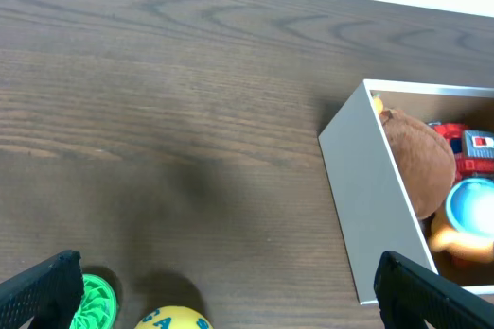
Camera view: the brown plush at (421, 148) left or right of the gripper?
right
How far ahead of the fingertips is the brown plush at (421, 148), measured along the gripper's pointing direction? I need it in cm.
17.9
